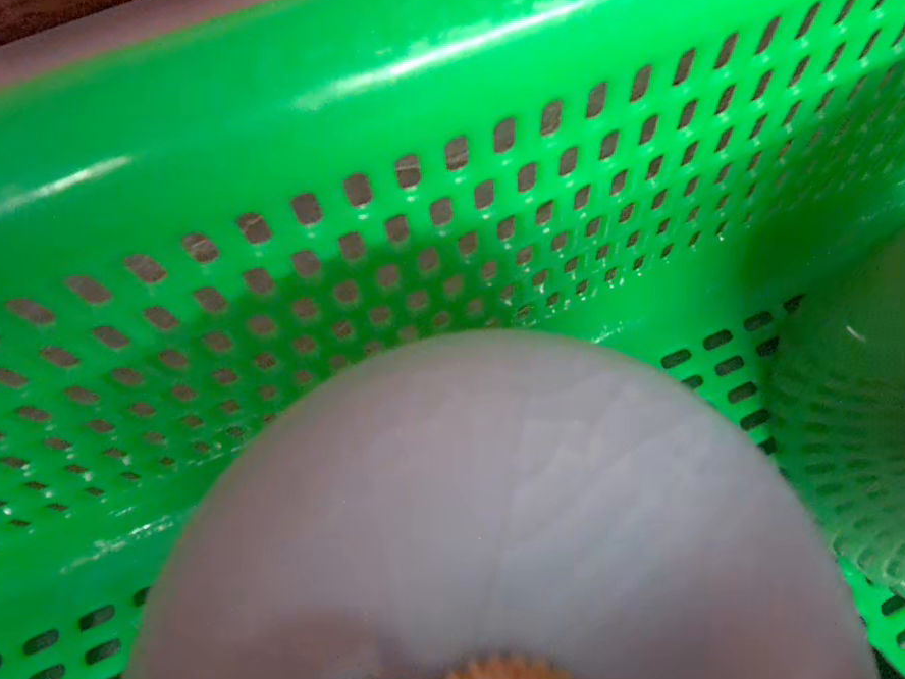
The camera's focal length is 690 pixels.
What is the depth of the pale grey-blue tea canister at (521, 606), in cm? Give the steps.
True size ≈ 7.4 cm
Opposite edges: (146, 606), (854, 606)
Size in the image = 854 - 146 = 708 px
Depth = focal length × true size / size in the image = 690 × 7.4 / 708 = 7.2 cm
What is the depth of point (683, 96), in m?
0.11
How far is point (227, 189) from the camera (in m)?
0.08
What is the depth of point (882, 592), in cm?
15.7
